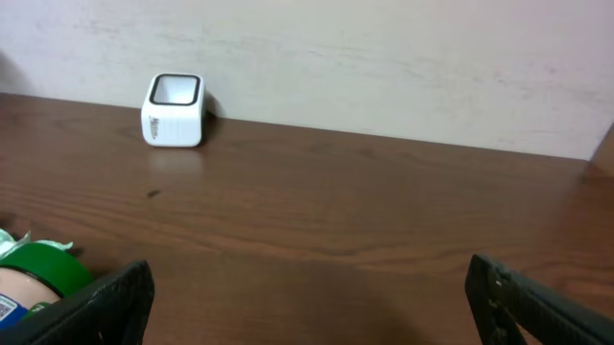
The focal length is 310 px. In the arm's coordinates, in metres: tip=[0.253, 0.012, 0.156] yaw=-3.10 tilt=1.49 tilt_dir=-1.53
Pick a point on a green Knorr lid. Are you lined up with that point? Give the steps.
Green Knorr lid: at (36, 259)
Going straight down, the gripper lands: below the image
Offset right in the image ≈ -0.178 m
Offset up in the image ≈ 0.088 m
Image right, in the arm's axes = (cos(yaw), sin(yaw)) = (cos(-3.10), sin(-3.10)) = (-0.999, -0.042)
Image up, in the arm's axes = (-sin(yaw), cos(yaw)) = (0.042, -0.999)
Move = offset right * image right + offset up * image up = -0.178 * (-0.999, -0.042) + 0.088 * (0.042, -0.999) = (0.182, -0.080) m
New position = tip + move = (0.253, 0.012) + (0.182, -0.080) = (0.435, -0.068) m
Length of the move = sqrt(0.182^2 + (-0.080)^2) = 0.199 m
Lined up (within 0.02 m)? 0.199 >= 0.02, so no
